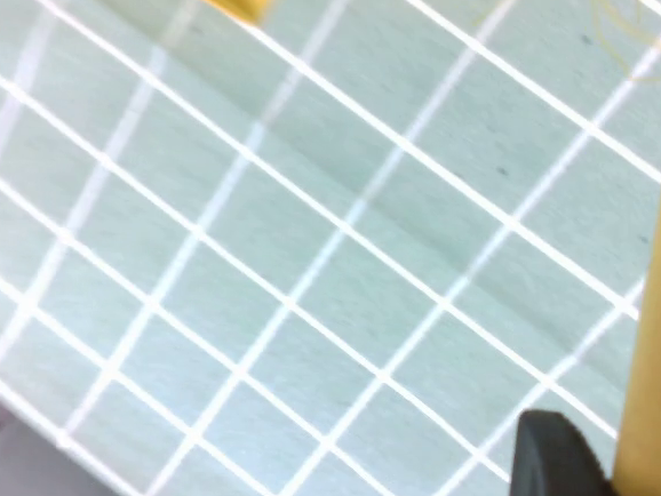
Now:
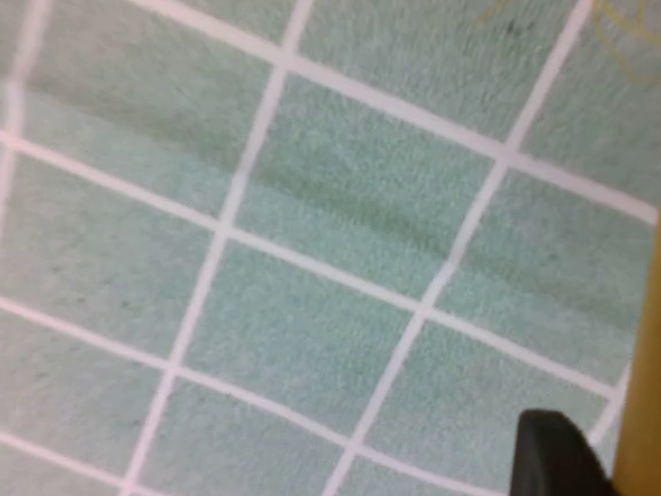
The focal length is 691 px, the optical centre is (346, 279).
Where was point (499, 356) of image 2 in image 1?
[588, 423]
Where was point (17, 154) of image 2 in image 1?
[346, 235]
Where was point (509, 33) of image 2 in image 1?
[639, 242]
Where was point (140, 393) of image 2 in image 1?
[359, 387]
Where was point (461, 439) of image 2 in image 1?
hidden
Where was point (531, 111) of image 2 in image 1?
[642, 285]
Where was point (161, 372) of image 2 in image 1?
[377, 377]
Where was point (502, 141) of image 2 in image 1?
[621, 297]
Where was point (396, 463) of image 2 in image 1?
[503, 476]
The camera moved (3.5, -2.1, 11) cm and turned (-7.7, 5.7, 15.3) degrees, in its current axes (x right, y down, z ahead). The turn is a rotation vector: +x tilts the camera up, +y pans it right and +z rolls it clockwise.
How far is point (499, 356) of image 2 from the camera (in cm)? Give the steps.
Match in image 1: (588, 423)
Lens distortion: small
Without the rotation = (588, 423) rotated by (7.7, -5.7, -15.3) degrees = (527, 270)
Parallax in y = 270 - 356 = -86 px
Pixels from centre = 270 - 279 = -9 px
Depth = (focal length * move down - pixels from centre * move ahead) / parallax = (691 * (-2.1) - (-9) * 11) / (-86) = (-1451.1 - (-99)) / (-86) = -1352.1 / (-86) = 15.7 cm
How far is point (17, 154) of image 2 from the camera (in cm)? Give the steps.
Match in image 1: (346, 235)
Lens distortion: small
Without the rotation = (346, 235) rotated by (7.7, -5.7, -15.3) degrees = (253, 152)
Parallax in x = 253 - 17 = 236 px
Pixels from centre = 253 - 346 = -93 px
Depth = (focal length * move right - pixels from centre * move ahead) / parallax = (691 * 3.5 - (-93) * 11) / 236 = (2418.5 - (-1023)) / 236 = 3441.5 / 236 = 14.6 cm
